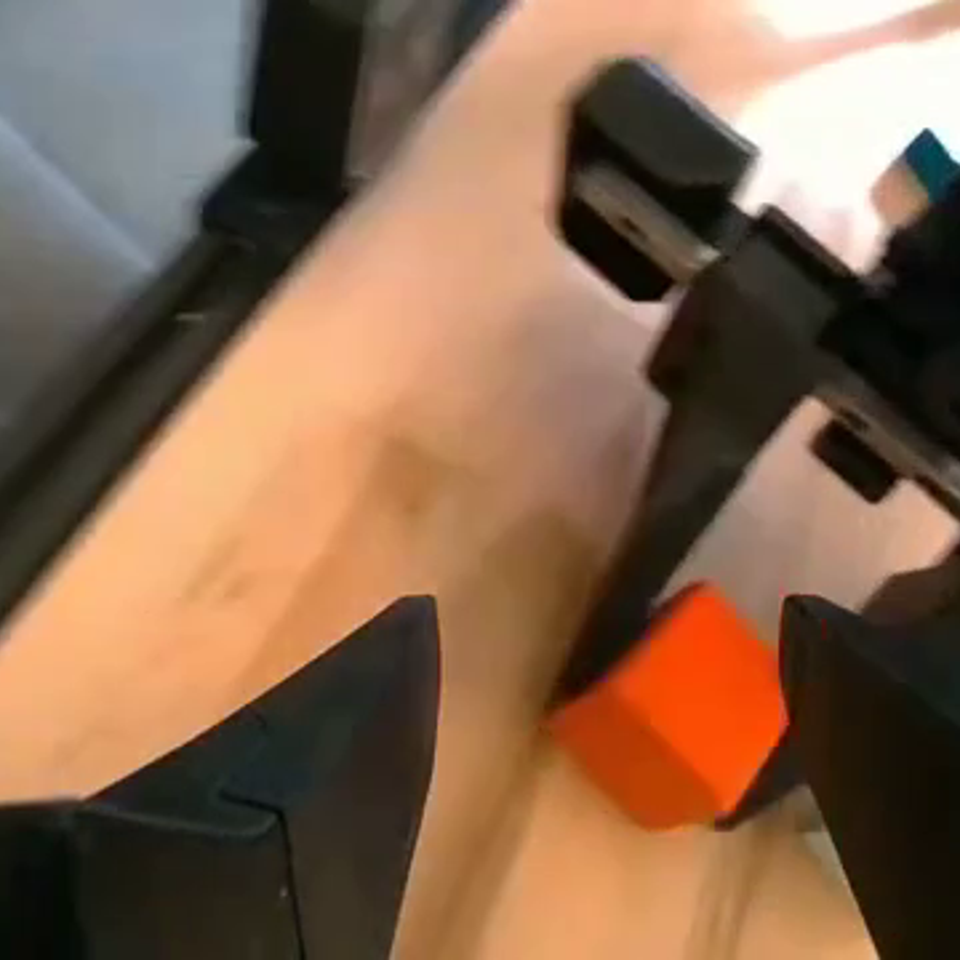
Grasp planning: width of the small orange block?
0.040 m.
